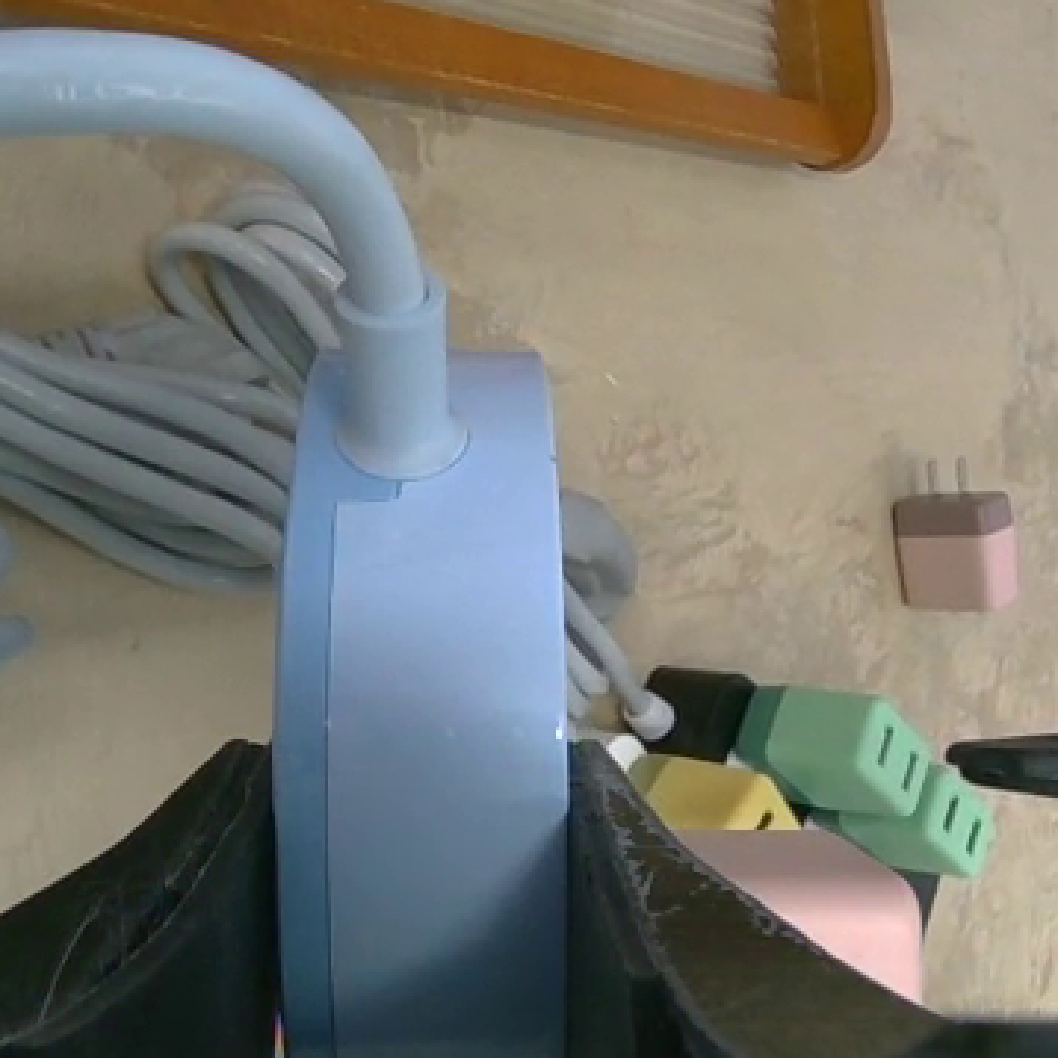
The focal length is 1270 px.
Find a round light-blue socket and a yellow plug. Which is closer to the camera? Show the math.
Round light-blue socket: at (424, 642), depth ~ 12.0 cm
Yellow plug: at (704, 793), depth ~ 34.3 cm
Depths: 12.0 < 34.3
Closer to the camera: round light-blue socket
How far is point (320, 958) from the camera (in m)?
0.12
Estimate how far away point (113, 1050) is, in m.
0.08
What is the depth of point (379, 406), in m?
0.12
